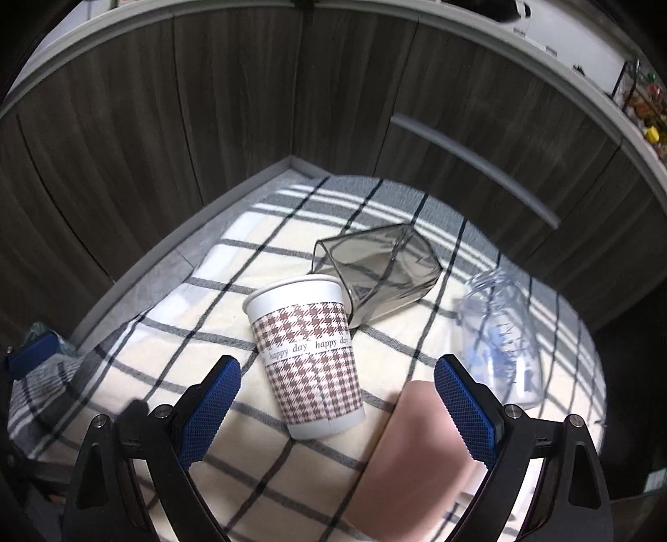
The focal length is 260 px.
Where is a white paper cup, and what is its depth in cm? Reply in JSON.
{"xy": [307, 355], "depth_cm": 14.0}
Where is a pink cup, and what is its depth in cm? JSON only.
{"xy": [417, 450], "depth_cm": 12.0}
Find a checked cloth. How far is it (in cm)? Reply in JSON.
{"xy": [167, 355], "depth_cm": 17.4}
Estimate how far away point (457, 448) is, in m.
0.113
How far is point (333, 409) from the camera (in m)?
0.134
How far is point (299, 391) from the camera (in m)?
0.136
